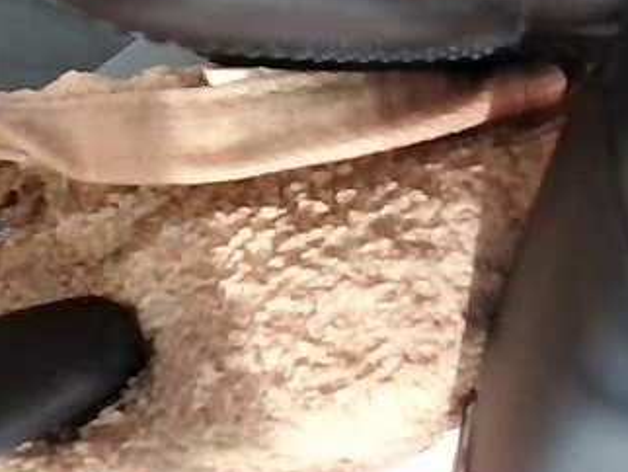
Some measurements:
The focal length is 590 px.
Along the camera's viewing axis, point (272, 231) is 3.6 inches out.
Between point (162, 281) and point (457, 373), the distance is 1.9 inches.
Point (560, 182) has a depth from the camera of 2.6 inches.
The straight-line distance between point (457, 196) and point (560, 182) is 0.7 inches.
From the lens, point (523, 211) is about 3.2 inches away.
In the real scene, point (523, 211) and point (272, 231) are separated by 1.5 inches, point to point.
